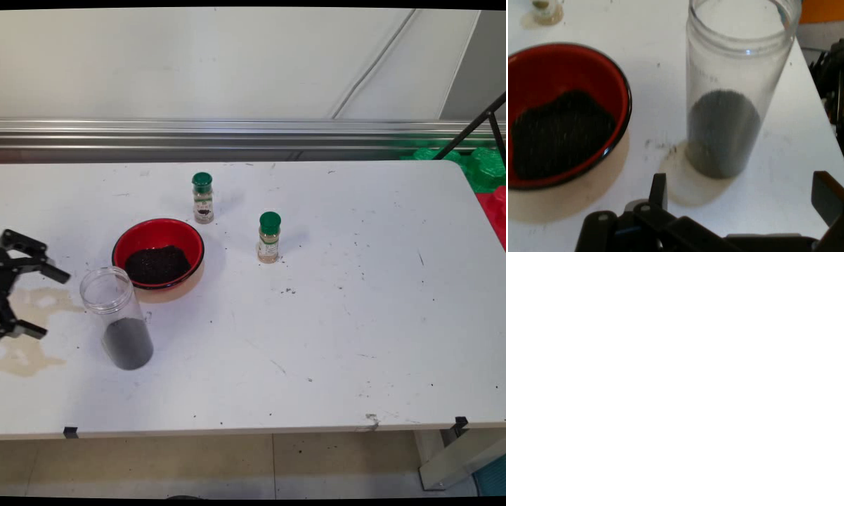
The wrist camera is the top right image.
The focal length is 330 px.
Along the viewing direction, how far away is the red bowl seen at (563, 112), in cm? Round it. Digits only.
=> 34
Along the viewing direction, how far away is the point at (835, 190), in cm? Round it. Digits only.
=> 15
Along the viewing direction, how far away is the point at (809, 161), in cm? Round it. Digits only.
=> 33
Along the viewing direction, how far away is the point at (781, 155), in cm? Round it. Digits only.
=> 33
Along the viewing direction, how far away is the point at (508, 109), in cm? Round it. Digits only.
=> 34
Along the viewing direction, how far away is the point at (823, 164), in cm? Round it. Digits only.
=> 32
